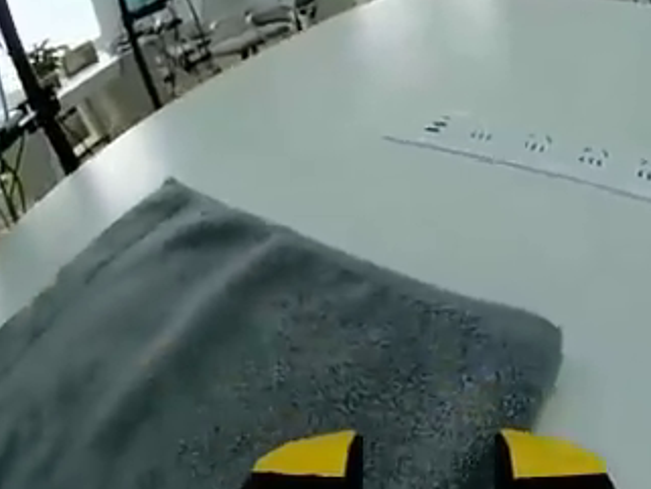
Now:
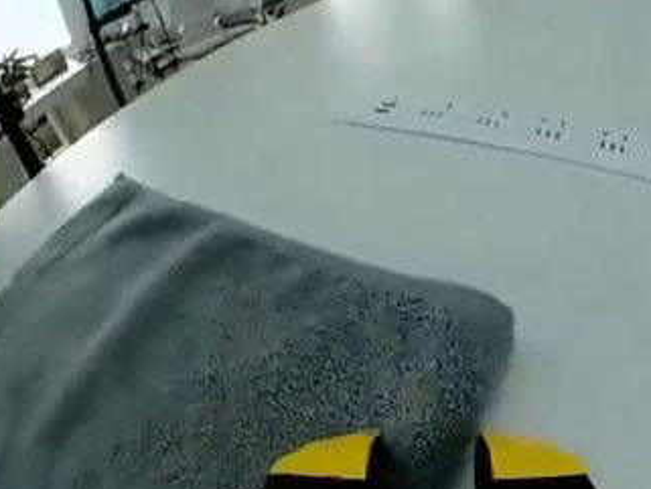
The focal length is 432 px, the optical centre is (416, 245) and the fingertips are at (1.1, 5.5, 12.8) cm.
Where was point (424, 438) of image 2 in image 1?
[485, 440]
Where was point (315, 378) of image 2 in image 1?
[382, 387]
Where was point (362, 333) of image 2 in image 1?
[425, 347]
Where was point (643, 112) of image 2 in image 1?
out of view
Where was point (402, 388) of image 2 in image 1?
[464, 397]
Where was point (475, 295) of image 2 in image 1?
[529, 316]
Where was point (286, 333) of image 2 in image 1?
[353, 346]
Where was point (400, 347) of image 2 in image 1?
[461, 361]
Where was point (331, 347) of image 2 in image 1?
[396, 360]
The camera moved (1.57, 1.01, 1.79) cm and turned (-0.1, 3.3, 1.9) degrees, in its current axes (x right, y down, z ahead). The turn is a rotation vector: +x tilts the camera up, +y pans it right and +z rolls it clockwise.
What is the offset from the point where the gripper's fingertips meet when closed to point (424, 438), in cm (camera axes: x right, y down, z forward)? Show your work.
In image 1: (485, 440)
Lens distortion: too large to triangulate
Depth ≈ 12.4 cm
Right of the camera ≈ 0.2 cm
Down from the camera ≈ 6.0 cm
Offset = (right, down, depth) − fingertips = (0.2, 6.0, 12.4) − (1.1, 5.5, 12.8) = (-0.9, 0.5, -0.4) cm
Would closing now pinch that exact spot? yes
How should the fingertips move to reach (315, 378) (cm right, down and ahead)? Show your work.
In image 1: (382, 387)
Lens distortion: too large to triangulate
Depth ≈ 14.7 cm
Right of the camera ≈ -3.6 cm
Down from the camera ≈ 4.8 cm
Offset = (right, down, depth) − fingertips = (-3.6, 4.8, 14.7) − (1.1, 5.5, 12.8) = (-4.7, -0.7, 1.9) cm
Would closing now pinch that exact spot? no
